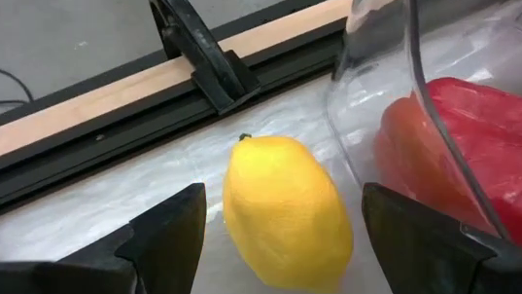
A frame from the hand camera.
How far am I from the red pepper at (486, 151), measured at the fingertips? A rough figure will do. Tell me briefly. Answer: It's 7 centimetres.
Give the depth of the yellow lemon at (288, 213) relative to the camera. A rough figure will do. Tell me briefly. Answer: Maybe 11 centimetres.
